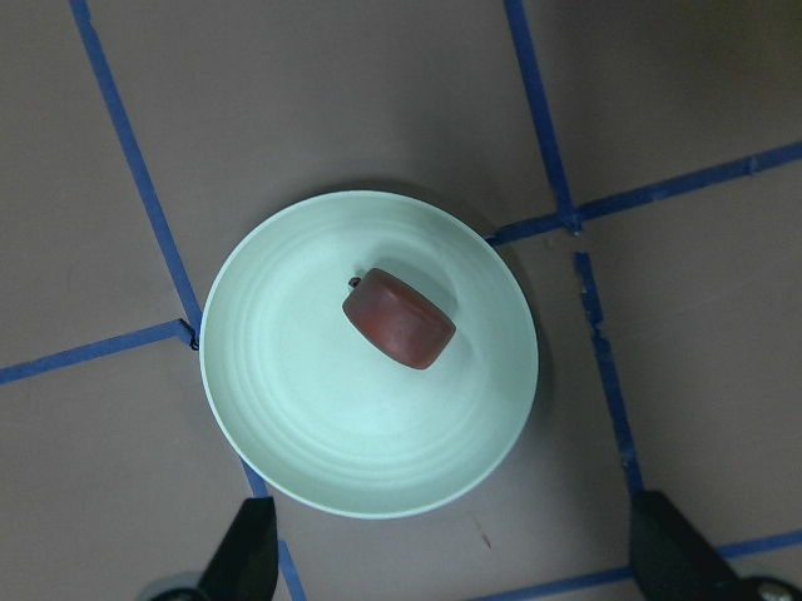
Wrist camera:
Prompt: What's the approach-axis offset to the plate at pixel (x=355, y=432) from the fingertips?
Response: 211 mm

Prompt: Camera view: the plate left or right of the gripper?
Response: Left

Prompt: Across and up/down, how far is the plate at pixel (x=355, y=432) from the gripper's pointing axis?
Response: Left: 46 mm / down: 51 mm

